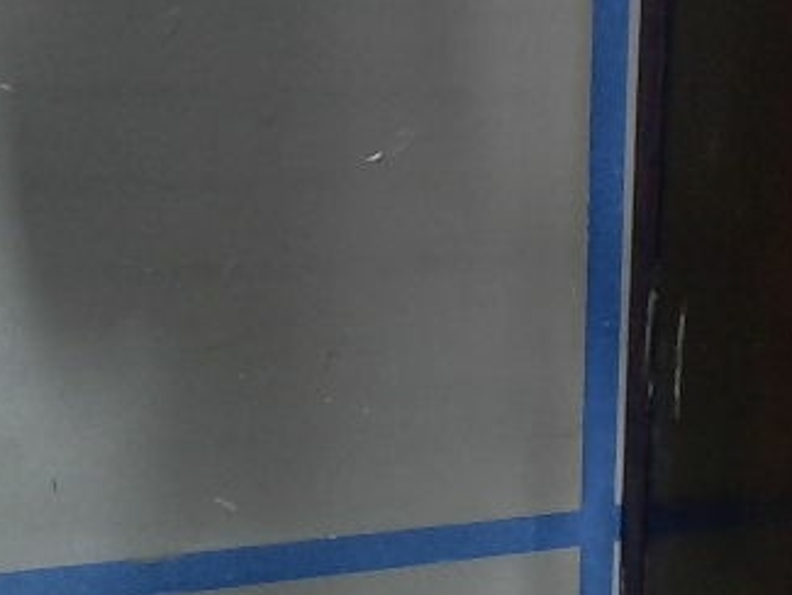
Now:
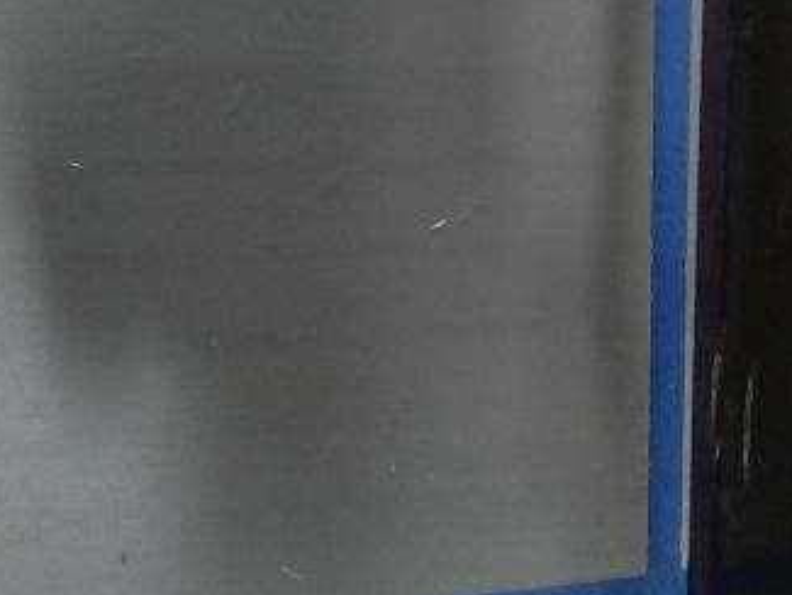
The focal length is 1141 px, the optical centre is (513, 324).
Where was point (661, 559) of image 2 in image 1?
[595, 495]
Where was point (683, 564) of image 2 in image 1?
[616, 500]
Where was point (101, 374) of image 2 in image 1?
[31, 300]
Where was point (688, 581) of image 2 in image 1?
[621, 517]
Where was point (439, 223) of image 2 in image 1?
[376, 155]
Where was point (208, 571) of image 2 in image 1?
[141, 500]
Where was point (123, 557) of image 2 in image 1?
[54, 484]
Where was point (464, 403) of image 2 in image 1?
[400, 337]
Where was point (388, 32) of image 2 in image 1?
out of view
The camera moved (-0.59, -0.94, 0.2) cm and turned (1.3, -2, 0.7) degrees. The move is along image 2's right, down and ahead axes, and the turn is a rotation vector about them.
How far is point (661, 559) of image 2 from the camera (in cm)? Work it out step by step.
Same point in image 1: (595, 495)
Lens distortion: small
Corrected for the turn = (595, 495) rotated by (-1.3, 2, -0.7) degrees = (638, 521)
Disparity in y = 521 − 559 = -38 px
Pixels from centre = 521 − 324 = 197 px
Depth = (focal length × move down − pixels from centre × move ahead) ÷ disparity = (1141 × (-0.94) − 197 × 0.2) ÷ (-38) = (-1072.54 − 39.4) ÷ (-38) = -1111.94 ÷ (-38) = 29.3 cm
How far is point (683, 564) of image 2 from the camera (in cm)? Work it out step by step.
Same point in image 1: (616, 500)
Lens distortion: small
Corrected for the turn = (616, 500) rotated by (-1.3, 2, -0.7) degrees = (659, 526)
Disparity in y = 526 − 564 = -38 px
Pixels from centre = 526 − 324 = 202 px
Depth = (focal length × move down − pixels from centre × move ahead) ÷ disparity = (1141 × (-0.94) − 202 × 0.2) ÷ (-38) = (-1072.54 − 40.4) ÷ (-38) = -1112.94 ÷ (-38) = 29.3 cm
